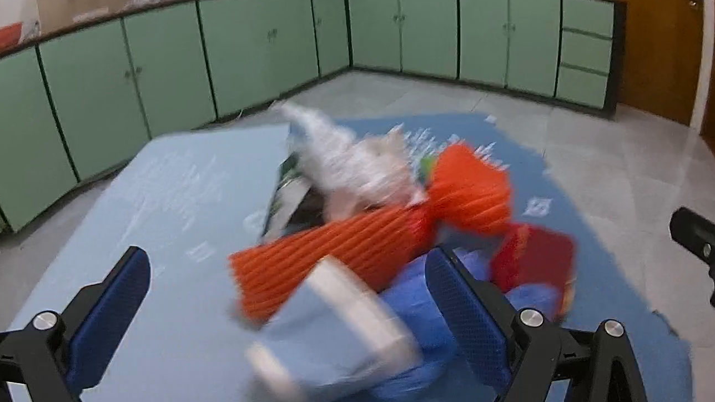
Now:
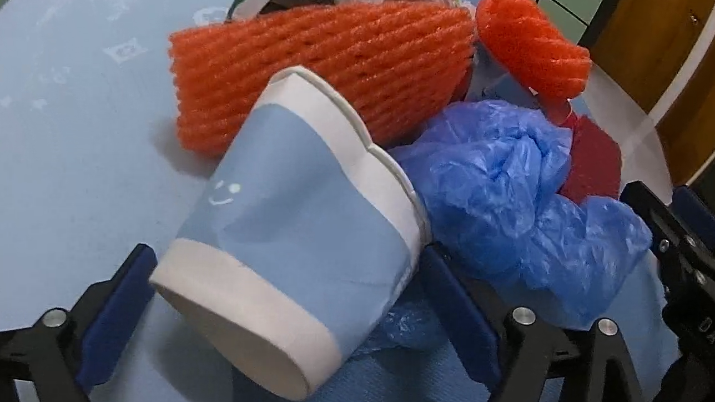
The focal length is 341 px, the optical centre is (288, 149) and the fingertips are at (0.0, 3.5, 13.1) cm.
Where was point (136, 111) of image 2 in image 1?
[216, 296]
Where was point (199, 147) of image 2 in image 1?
[258, 316]
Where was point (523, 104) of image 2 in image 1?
[466, 244]
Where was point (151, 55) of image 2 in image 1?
[219, 253]
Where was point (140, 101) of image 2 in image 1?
[217, 290]
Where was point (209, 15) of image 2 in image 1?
[255, 219]
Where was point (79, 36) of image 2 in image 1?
[164, 242]
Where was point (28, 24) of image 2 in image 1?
[119, 230]
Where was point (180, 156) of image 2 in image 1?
[247, 322]
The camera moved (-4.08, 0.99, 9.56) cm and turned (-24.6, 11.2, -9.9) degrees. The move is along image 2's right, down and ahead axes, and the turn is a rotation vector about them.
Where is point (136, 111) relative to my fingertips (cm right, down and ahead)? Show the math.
In image 1: (216, 296)
Lens distortion: too large to triangulate
Estimated depth ≈ 16.1 cm
Right of the camera ≈ -7.8 cm
Down from the camera ≈ -1.9 cm
Offset = (right, down, depth) − fingertips = (-7.8, -1.9, 16.1) − (0.0, 3.5, 13.1) = (-7.8, -5.4, 3.0) cm
Between the fingers? no
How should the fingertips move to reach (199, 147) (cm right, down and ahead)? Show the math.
In image 1: (258, 316)
Lens distortion: too large to triangulate
Estimated depth ≈ 13.9 cm
Right of the camera = (x − centre x) × depth ÷ focal length = (199 − 288) × 13.9 ÷ 341 = -3.6 cm
Down from the camera = (y − centre y) × depth ÷ focal length = (147 − 149) × 13.9 ÷ 341 = -0.1 cm
Offset = (right, down, depth) − fingertips = (-3.6, -0.1, 13.9) − (0.0, 3.5, 13.1) = (-3.6, -3.6, 0.8) cm
Between the fingers? no
